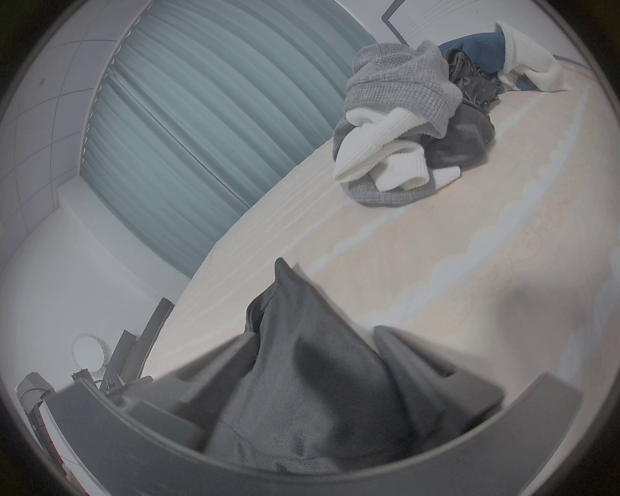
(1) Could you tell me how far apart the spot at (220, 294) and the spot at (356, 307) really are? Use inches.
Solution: 13 inches
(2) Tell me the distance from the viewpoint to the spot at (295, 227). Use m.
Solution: 0.27 meters
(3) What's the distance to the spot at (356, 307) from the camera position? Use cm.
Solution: 10 centimeters
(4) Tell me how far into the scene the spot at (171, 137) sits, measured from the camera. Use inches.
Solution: 41 inches
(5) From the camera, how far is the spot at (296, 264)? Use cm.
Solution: 19 centimeters
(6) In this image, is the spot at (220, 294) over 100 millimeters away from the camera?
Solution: yes
